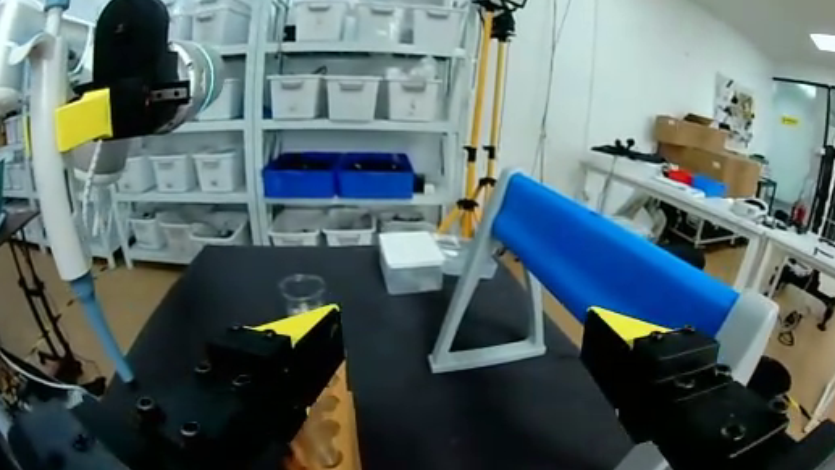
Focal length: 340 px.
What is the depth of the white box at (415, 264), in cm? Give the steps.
Physical size ~ 10.5 cm
Edges: (381, 264), (441, 264)
Apparent size = 441 - 381 = 60 px
Distance = focal length * physical size / apparent size = 340 * 10.5 / 60 = 59.5 cm
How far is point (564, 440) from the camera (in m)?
0.295
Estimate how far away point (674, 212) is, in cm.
278.7
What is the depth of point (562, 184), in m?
2.835
